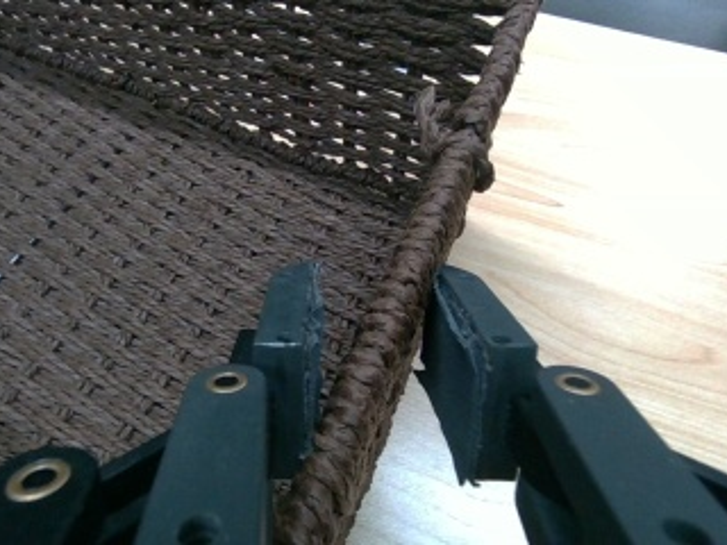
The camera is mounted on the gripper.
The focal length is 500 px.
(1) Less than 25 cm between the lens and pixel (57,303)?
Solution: Yes
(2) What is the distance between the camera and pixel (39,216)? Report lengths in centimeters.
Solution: It's about 21.4 cm away.
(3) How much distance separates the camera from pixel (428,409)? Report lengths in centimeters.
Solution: Pixel (428,409) sits about 19.9 cm away.
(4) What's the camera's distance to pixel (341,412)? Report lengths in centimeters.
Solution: It's about 7.7 cm away.
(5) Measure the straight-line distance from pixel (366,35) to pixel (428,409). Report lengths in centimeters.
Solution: Approximately 14.9 cm.
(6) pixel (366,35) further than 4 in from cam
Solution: Yes
